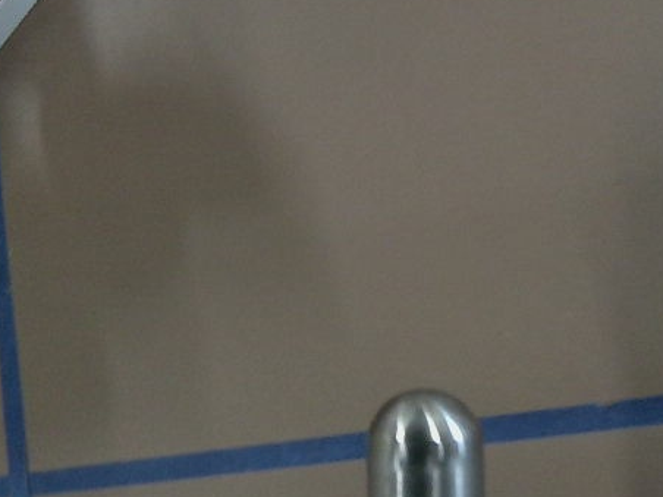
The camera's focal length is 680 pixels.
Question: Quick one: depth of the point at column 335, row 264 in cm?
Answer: 26.3

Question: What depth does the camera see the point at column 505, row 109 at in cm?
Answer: 25.2

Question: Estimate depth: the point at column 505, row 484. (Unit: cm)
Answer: 23.6

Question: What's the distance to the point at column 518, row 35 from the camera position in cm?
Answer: 25.4

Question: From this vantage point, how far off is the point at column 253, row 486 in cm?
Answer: 26.2

